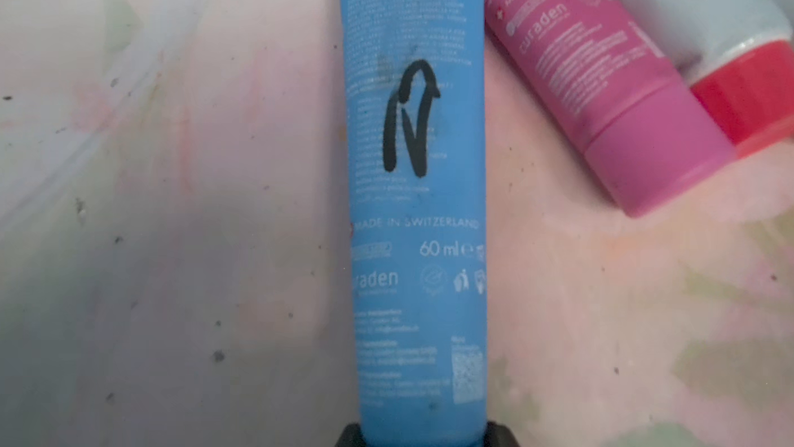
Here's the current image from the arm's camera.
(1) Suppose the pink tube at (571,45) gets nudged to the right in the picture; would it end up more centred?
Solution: No.
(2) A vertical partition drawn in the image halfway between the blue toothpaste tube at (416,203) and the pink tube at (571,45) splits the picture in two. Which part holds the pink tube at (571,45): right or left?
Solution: Right.
